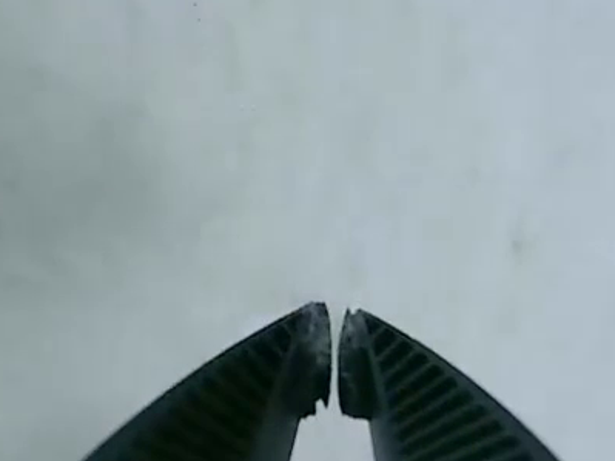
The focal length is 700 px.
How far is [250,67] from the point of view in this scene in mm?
201

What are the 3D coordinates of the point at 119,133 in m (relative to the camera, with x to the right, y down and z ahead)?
(-0.052, -0.027, 0.196)

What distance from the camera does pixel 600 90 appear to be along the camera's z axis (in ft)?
0.709

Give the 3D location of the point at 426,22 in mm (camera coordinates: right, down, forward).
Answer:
(36, -63, 207)

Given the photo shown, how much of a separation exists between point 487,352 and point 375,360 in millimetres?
109

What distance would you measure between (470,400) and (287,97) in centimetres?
12.2

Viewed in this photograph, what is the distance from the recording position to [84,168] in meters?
0.195

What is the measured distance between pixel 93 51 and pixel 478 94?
0.113m

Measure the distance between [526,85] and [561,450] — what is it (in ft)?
0.376

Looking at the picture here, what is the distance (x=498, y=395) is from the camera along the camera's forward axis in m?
0.214

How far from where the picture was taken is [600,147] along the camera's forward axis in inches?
8.53

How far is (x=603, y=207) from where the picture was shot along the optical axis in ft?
0.712

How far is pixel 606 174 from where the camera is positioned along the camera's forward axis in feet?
0.712

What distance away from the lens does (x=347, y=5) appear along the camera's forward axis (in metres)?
0.204

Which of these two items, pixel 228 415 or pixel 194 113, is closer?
pixel 228 415

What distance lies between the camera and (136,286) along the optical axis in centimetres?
19.8

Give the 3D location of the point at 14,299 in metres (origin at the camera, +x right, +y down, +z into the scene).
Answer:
(-0.078, 0.018, 0.193)

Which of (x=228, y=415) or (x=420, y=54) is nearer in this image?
(x=228, y=415)

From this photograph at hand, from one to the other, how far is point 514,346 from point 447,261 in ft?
0.111

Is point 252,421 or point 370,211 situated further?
point 370,211
